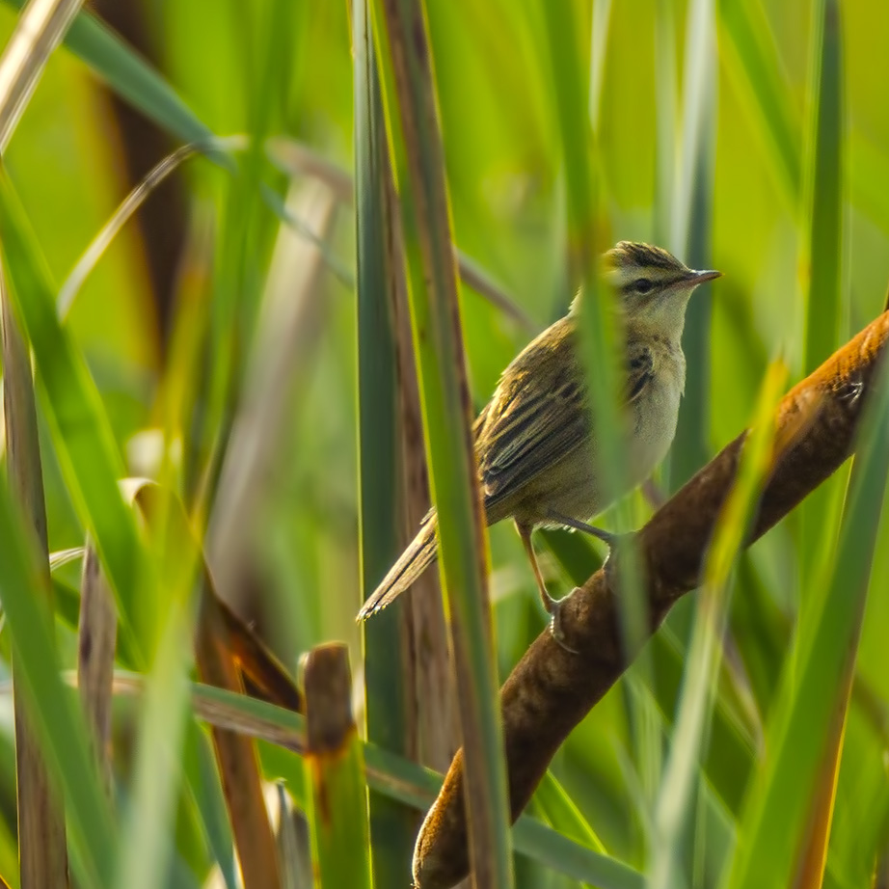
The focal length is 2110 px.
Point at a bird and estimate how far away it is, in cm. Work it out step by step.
Pixel: (559, 416)
Endpoints: (364, 618), (687, 267)
Size in pixels = sqrt((687 - 364)^2 + (618 - 267)^2) = 477 px
Real size: about 12.0 cm
Distance = focal length * real size / size in pixels = 2110 * 12.0 / 477 = 53.1 cm
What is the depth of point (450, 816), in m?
0.340
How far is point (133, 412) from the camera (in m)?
0.594
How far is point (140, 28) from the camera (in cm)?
65.1
